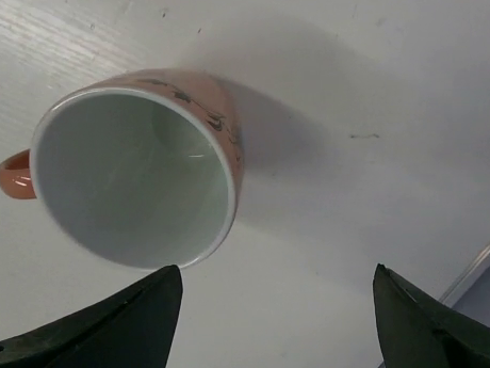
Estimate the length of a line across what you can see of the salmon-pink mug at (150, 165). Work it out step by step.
Real span ≈ 7.5 cm
Edge pixels: (59, 101), (232, 222)
Apparent span = √((232 − 59)² + (222 − 101)²) = 211 px
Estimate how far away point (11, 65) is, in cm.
23.7
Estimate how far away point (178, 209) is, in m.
0.21
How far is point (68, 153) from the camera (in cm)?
16.9
